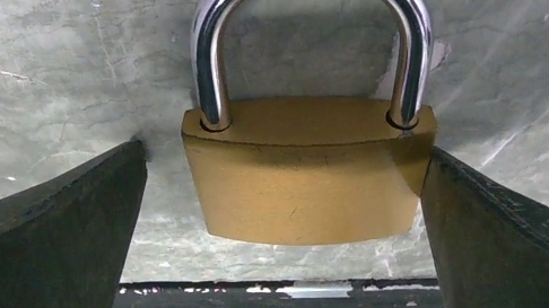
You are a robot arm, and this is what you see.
Question: lateral offset of the brass padlock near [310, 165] from the end effector's fingertips.
Answer: right: 0.9 centimetres

